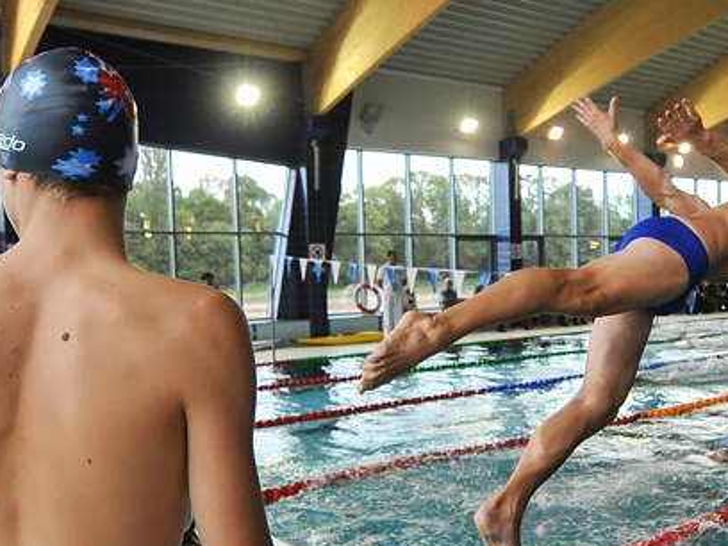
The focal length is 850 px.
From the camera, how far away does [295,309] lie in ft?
51.8

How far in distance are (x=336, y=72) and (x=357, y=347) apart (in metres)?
4.61

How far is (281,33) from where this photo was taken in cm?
1456

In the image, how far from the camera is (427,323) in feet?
8.17

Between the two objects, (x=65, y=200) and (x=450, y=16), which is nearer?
(x=65, y=200)

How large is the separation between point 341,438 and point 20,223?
6087mm

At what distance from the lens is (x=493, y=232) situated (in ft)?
63.6

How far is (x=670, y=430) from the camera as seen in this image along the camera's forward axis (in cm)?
691

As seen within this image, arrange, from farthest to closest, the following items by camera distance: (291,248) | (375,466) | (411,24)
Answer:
(291,248)
(411,24)
(375,466)

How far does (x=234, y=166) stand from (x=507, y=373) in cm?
682

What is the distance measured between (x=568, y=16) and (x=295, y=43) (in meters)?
5.28

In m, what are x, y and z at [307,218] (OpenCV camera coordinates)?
(-1.06, -0.96, 15.63)

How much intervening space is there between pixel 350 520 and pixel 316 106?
1155cm

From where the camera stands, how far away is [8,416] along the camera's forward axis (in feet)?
2.91

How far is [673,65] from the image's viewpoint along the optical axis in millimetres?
20305

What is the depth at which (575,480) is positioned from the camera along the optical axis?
533cm

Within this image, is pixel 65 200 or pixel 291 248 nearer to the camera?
pixel 65 200

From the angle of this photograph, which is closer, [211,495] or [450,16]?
[211,495]

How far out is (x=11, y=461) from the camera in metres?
0.90

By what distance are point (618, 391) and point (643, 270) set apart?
633mm

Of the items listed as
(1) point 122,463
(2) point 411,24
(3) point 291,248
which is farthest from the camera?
(3) point 291,248

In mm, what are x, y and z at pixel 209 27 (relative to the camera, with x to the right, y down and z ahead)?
(-2498, -3871, 13853)

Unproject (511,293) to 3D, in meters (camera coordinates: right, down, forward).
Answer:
(0.43, 0.07, 2.64)
